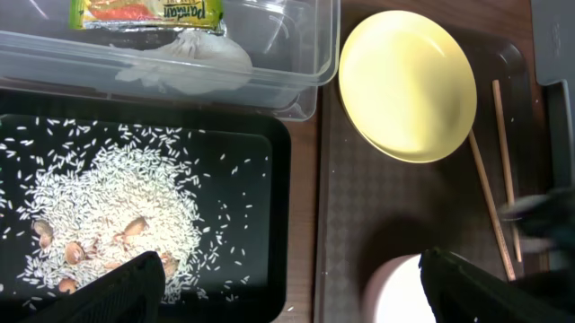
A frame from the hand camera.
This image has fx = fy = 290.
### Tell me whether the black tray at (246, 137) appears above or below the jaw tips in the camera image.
above

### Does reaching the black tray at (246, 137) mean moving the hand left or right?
left

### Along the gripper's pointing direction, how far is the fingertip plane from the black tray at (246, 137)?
21.4 cm

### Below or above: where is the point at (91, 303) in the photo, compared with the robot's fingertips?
below

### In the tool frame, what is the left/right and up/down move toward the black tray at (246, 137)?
4.5 cm left, 3.9 cm down

